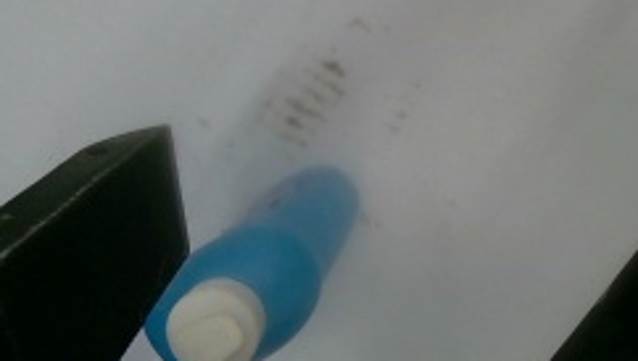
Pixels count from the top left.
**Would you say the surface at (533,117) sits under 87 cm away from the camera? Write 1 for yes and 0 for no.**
1

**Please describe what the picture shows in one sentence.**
The picture shows a blue bottle with a white cap against a pale, marked surface, with dark gripper parts visible at the left and right edges.

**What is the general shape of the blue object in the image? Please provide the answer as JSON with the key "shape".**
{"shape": "elongated and rounded"}

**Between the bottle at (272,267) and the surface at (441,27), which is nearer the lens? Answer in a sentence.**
The bottle at (272,267) sits closer.

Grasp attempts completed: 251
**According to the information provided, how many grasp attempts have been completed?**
251 grasp attempts

